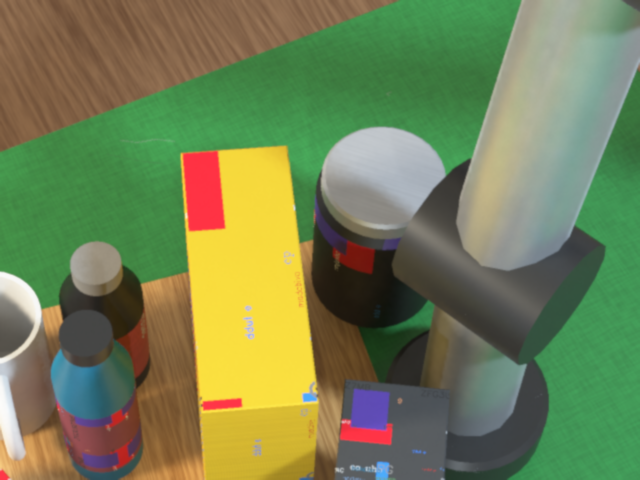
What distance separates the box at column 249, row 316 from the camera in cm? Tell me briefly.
Around 88.0 cm.

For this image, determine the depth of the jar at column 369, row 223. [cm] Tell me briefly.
Around 100.3 cm.

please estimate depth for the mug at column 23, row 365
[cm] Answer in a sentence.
Its depth is about 98.8 cm.

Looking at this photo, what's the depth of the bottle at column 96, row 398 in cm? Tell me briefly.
Approximately 94.9 cm.

